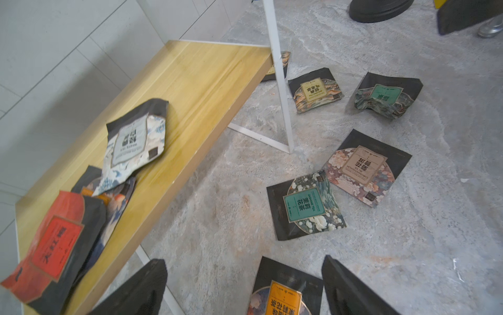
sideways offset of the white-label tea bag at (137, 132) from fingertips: left: 10.1 centimeters
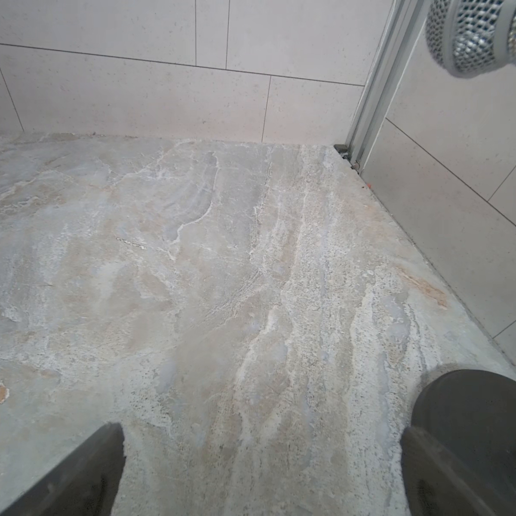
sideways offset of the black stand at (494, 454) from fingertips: right: 12.3 centimeters
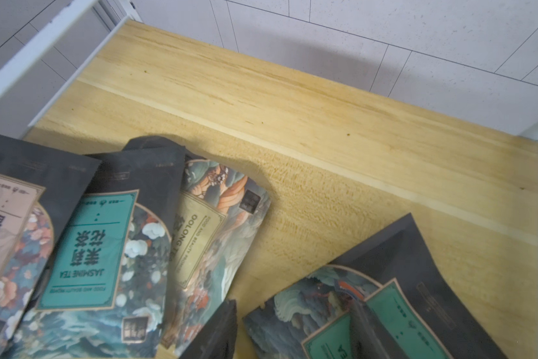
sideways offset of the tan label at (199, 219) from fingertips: left: 4.7 centimeters
